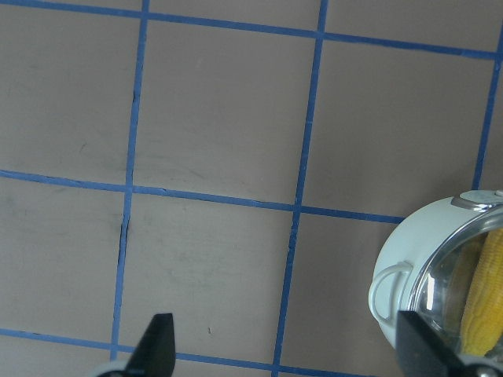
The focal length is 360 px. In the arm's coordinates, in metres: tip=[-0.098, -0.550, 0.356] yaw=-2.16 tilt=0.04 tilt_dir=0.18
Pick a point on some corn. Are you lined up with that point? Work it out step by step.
Corn: pixel (482, 316)
Where the gripper would land: (270, 211)
Offset right in the picture ≈ 0.251 m
Offset up in the picture ≈ -0.116 m
Picture right, in the arm's axes = (cos(yaw), sin(yaw)) = (cos(-2.16), sin(-2.16)) = (-0.556, -0.831)
Picture up, in the arm's axes = (-sin(yaw), cos(yaw)) = (0.831, -0.556)
Move = offset right × picture right + offset up × picture up = 0.251 × (-0.556, -0.831) + (-0.116) × (0.831, -0.556) = (-0.236, -0.144) m
New position = tip + move = (-0.098, -0.550) + (-0.236, -0.144) = (-0.334, -0.694) m
Length of the move = √((-0.236)² + (-0.144)²) = 0.276 m
Lined up (within 0.02 m)? 0.276 ≥ 0.02, so no
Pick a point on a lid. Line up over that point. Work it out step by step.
Lid: pixel (457, 296)
Where the gripper would land: (270, 211)
Offset right in the picture ≈ 0.249 m
Offset up in the picture ≈ -0.113 m
Picture right, in the arm's axes = (cos(yaw), sin(yaw)) = (cos(-2.16), sin(-2.16)) = (-0.556, -0.831)
Picture up, in the arm's axes = (-sin(yaw), cos(yaw)) = (0.831, -0.556)
Move = offset right × picture right + offset up × picture up = 0.249 × (-0.556, -0.831) + (-0.113) × (0.831, -0.556) = (-0.232, -0.144) m
New position = tip + move = (-0.098, -0.550) + (-0.232, -0.144) = (-0.330, -0.694) m
Length of the move = √((-0.232)² + (-0.144)²) = 0.273 m
Already lined up (within 0.02 m)? 0.273 ≥ 0.02, so no
